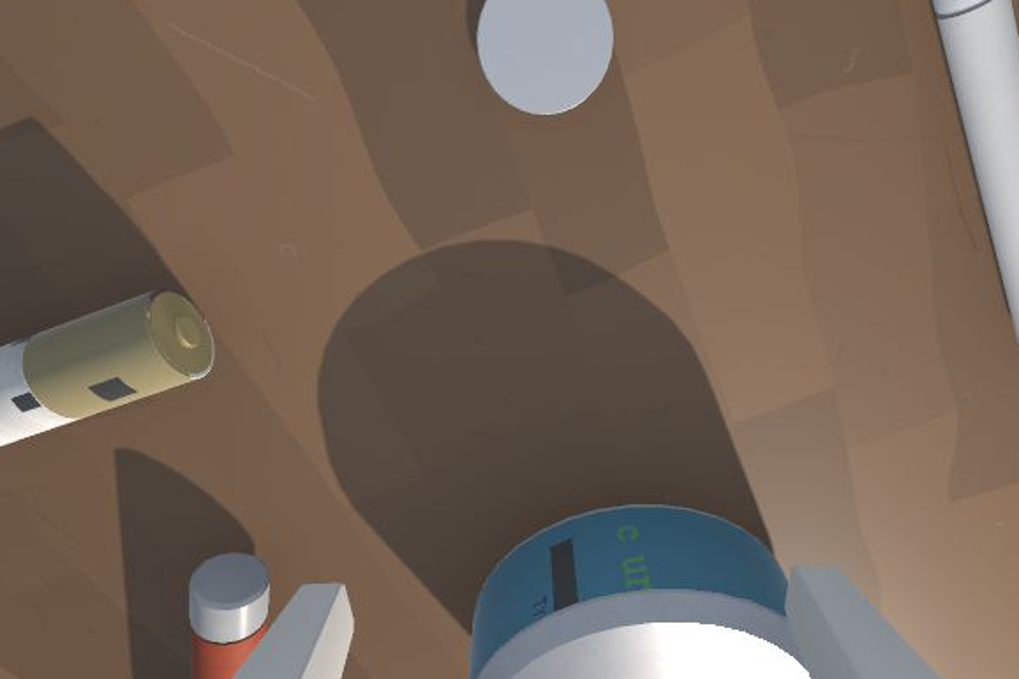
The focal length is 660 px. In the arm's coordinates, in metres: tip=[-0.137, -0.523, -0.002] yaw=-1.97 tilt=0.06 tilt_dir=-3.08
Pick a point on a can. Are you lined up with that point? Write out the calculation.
Can: pixel (639, 662)
Spot straight below the gripper: (552, 432)
Offset right in the picture ≈ 0.015 m
Offset up in the picture ≈ -0.035 m
Picture right, in the arm's axes = (cos(yaw), sin(yaw)) = (cos(-1.97), sin(-1.97)) = (-0.389, -0.921)
Picture up, in the arm's axes = (-sin(yaw), cos(yaw)) = (0.921, -0.389)
Move = offset right × picture right + offset up × picture up = 0.015 × (-0.389, -0.921) + (-0.035) × (0.921, -0.389) = (-0.038, 0.000) m
Goal = tip + move = (-0.137, -0.523) + (-0.038, 0.000) = (-0.175, -0.523) m
Distance to move = √((-0.038)² + 0.000²) = 0.038 m
Lined up (within 0.02 m)? 0.038 ≥ 0.02, so no
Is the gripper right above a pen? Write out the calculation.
Pen: pixel (1005, 150)
Spot straight below the gripper: (552, 432)
Offset right in the picture ≈ 0.080 m
Offset up in the picture ≈ 0.059 m
Picture right, in the arm's axes = (cos(yaw), sin(yaw)) = (cos(-1.97), sin(-1.97)) = (-0.389, -0.921)
Picture up, in the arm's axes = (-sin(yaw), cos(yaw)) = (0.921, -0.389)
Move = offset right × picture right + offset up × picture up = 0.080 × (-0.389, -0.921) + 0.059 × (0.921, -0.389) = (0.023, -0.097) m
Goal = tip + move = (-0.137, -0.523) + (0.023, -0.097) = (-0.114, -0.620) m
Distance to move = √(0.023² + (-0.097)²) = 0.100 m
Lined up (within 0.02 m)? 0.100 ≥ 0.02, so no
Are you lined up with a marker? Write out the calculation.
Marker: pixel (224, 623)
Spot straight below the gripper: (552, 432)
Offset right in the picture ≈ -0.079 m
Offset up in the picture ≈ -0.036 m
Picture right, in the arm's axes = (cos(yaw), sin(yaw)) = (cos(-1.97), sin(-1.97)) = (-0.389, -0.921)
Picture up, in the arm's axes = (-sin(yaw), cos(yaw)) = (0.921, -0.389)
Move = offset right × picture right + offset up × picture up = -0.079 × (-0.389, -0.921) + (-0.036) × (0.921, -0.389) = (-0.002, 0.087) m
Goal = tip + move = (-0.137, -0.523) + (-0.002, 0.087) = (-0.139, -0.436) m
Distance to move = √((-0.002)² + 0.087²) = 0.087 m
Lined up (within 0.02 m)? 0.087 ≥ 0.02, so no
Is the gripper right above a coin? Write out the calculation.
Coin: pixel (545, 37)
Spot straight below the gripper: (552, 432)
Offset right in the picture ≈ 0.003 m
Offset up in the picture ≈ 0.081 m
Picture right, in the arm's axes = (cos(yaw), sin(yaw)) = (cos(-1.97), sin(-1.97)) = (-0.389, -0.921)
Picture up, in the arm's axes = (-sin(yaw), cos(yaw)) = (0.921, -0.389)
Move = offset right × picture right + offset up × picture up = 0.003 × (-0.389, -0.921) + 0.081 × (0.921, -0.389) = (0.073, -0.034) m
Goal = tip + move = (-0.137, -0.523) + (0.073, -0.034) = (-0.064, -0.557) m
Distance to move = √(0.073² + (-0.034)²) = 0.081 m
Lined up (within 0.02 m)? 0.081 ≥ 0.02, so no
